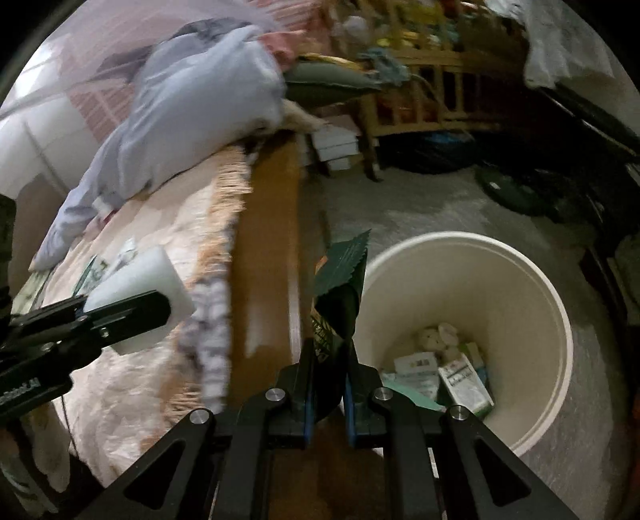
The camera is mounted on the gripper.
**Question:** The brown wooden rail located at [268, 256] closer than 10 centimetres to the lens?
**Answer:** no

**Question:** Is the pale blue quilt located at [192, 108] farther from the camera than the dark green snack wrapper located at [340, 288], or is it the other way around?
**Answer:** pale blue quilt

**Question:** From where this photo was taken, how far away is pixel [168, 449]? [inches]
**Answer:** 1.9

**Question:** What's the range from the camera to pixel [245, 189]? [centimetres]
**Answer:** 28.1

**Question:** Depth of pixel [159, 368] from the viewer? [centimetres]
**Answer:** 15.6

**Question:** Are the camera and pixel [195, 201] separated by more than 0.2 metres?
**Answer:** yes

